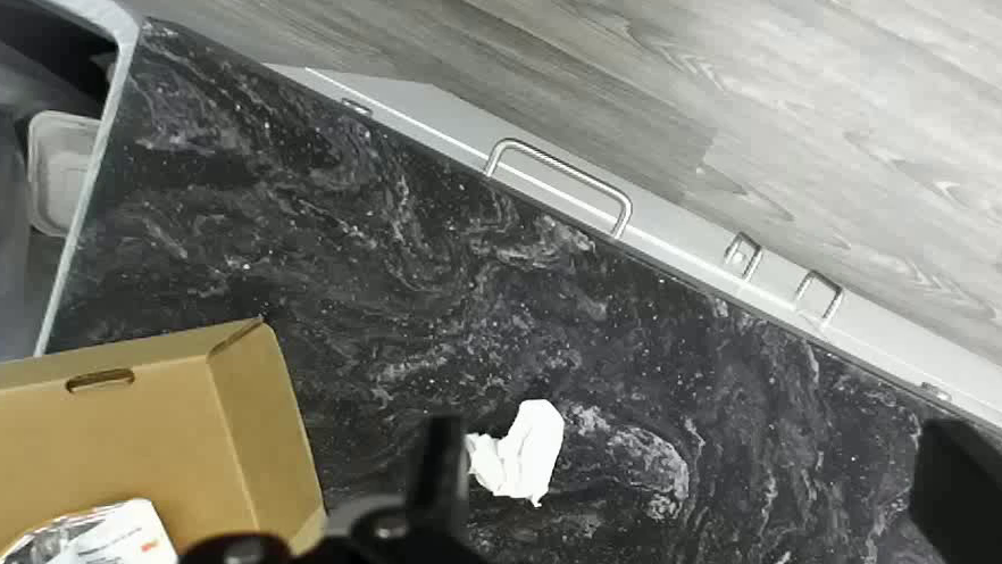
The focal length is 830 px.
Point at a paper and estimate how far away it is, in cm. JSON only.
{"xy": [515, 458], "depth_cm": 51.4}
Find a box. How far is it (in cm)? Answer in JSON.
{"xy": [5, 445], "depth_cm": 44.5}
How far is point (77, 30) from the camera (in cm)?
103.1
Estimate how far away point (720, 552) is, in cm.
52.6
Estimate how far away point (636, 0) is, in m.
1.279
